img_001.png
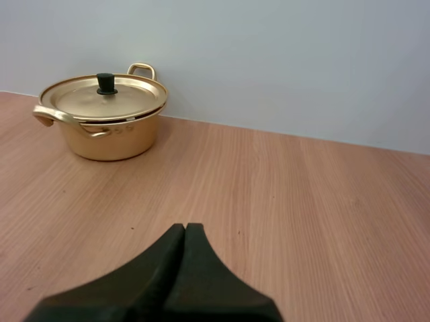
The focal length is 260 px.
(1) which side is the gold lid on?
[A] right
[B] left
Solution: B
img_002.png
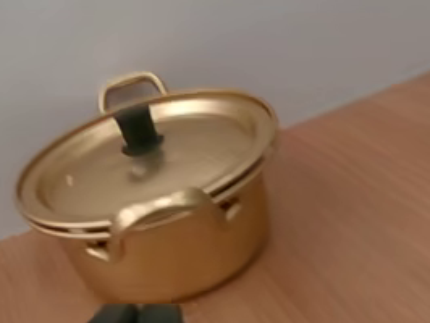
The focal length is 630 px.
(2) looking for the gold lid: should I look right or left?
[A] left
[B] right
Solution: A
